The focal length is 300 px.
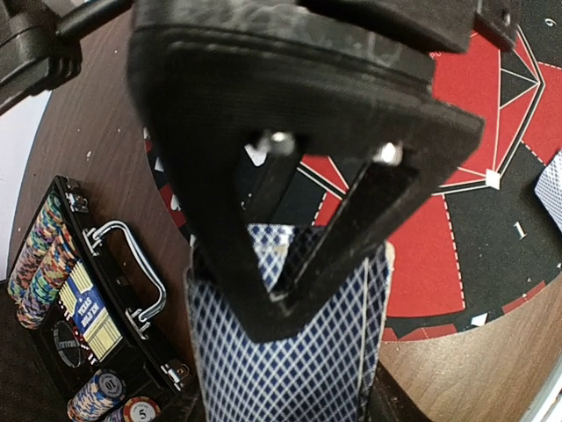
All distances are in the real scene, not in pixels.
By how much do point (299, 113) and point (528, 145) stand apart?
24.4 centimetres

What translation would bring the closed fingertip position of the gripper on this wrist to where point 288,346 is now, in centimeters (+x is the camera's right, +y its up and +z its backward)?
(-0.1, 1.7, 1.6)

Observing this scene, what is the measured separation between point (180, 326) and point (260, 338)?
20.6 centimetres

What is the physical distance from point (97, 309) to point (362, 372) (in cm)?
27.4

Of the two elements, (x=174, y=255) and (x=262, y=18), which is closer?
(x=262, y=18)

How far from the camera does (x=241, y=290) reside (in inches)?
2.39

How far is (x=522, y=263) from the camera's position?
0.178 meters

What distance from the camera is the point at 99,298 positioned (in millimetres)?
240

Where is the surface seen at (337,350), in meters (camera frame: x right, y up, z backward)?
(0.013, -0.035, -0.074)

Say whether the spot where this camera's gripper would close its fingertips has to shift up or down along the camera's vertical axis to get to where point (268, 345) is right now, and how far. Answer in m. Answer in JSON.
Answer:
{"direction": "up", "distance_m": 0.017}

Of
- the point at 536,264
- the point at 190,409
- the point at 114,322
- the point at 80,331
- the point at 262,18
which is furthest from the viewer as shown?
the point at 80,331

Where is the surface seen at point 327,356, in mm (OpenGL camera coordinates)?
(10, -38, -75)

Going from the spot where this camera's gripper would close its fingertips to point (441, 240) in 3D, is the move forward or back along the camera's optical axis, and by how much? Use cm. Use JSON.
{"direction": "forward", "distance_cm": 10.3}

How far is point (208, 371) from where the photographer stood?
72 mm

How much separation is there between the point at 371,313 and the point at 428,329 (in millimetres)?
159

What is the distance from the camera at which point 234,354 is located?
0.242ft

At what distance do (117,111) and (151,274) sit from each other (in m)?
0.189

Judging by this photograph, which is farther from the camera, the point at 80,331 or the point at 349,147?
the point at 80,331

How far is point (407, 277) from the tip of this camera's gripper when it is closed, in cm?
13.8

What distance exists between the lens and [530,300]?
176mm

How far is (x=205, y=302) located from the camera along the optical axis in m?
0.071

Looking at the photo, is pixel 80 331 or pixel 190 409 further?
pixel 80 331

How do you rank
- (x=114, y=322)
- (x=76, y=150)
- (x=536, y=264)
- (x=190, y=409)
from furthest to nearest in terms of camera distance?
1. (x=76, y=150)
2. (x=114, y=322)
3. (x=536, y=264)
4. (x=190, y=409)

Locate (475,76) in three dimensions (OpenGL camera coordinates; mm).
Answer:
(154, 119, -192)

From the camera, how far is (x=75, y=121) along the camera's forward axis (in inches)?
11.84

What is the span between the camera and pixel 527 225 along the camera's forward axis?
17.9 cm

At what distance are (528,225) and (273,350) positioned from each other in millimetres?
217
